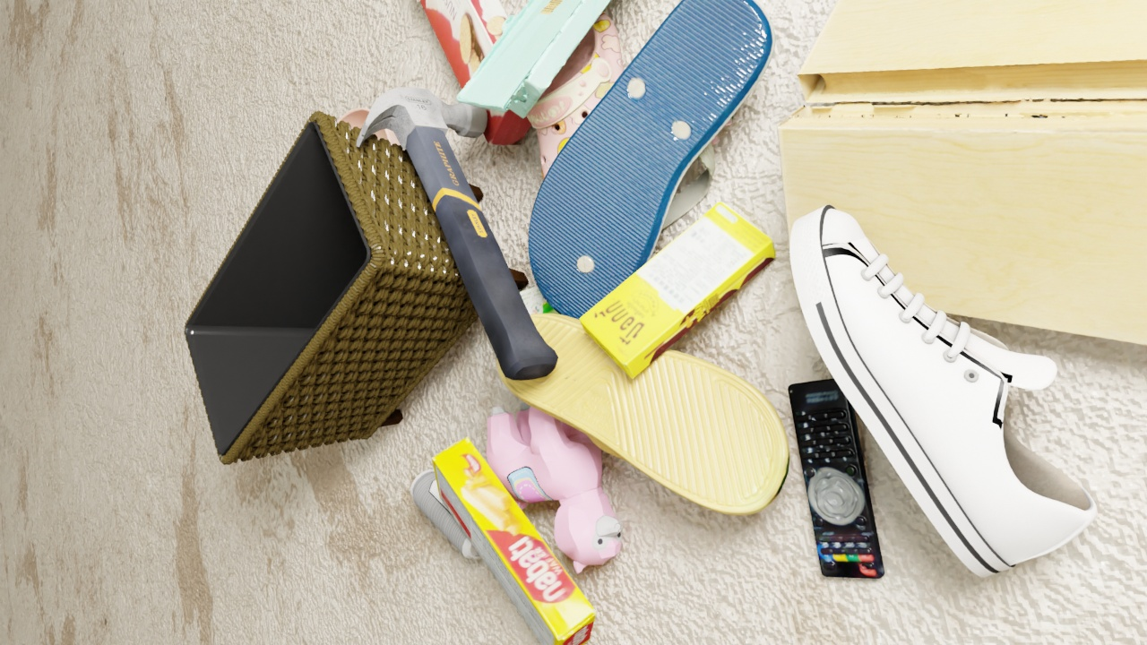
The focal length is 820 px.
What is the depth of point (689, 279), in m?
0.622
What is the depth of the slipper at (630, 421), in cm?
66.4
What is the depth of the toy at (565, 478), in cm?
73.7
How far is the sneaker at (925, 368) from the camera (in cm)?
48.5
